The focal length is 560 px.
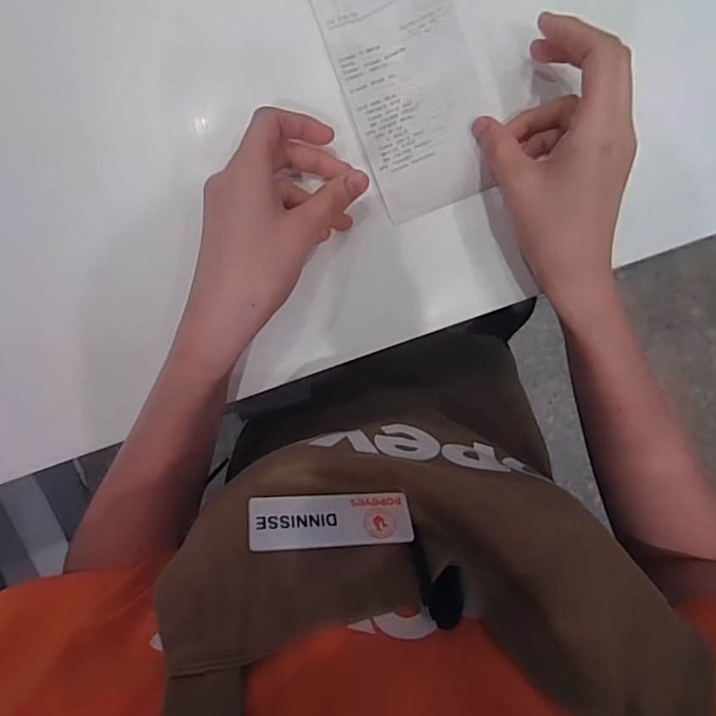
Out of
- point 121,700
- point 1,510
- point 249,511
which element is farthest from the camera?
point 1,510

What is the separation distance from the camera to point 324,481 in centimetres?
26.7

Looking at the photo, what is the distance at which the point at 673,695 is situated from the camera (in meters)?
0.212

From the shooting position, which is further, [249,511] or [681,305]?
[681,305]

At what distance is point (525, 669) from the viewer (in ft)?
0.701

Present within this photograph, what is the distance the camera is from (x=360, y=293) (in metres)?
0.365

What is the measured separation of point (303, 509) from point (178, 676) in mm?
83

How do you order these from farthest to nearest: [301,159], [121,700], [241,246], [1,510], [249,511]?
[1,510] > [301,159] > [241,246] > [249,511] > [121,700]

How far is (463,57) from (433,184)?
0.074 m

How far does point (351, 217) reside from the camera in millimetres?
356

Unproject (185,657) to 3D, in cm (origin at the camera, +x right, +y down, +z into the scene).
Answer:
(-6.3, 11.0, 20.6)

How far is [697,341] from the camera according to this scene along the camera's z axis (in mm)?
1427

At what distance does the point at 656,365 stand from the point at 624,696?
1489 millimetres

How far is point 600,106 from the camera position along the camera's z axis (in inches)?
10.89

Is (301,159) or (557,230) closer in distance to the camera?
(557,230)

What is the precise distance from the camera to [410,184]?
1.140 ft

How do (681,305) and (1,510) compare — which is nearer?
(1,510)

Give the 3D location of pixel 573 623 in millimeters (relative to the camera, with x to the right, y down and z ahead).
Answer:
(85, 105, 221)

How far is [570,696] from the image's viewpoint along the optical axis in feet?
0.671

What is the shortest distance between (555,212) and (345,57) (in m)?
0.156

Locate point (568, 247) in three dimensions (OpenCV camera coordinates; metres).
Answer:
(0.113, -0.059, 0.300)

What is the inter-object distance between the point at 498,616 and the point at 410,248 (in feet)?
0.728

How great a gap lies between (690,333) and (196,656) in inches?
60.60
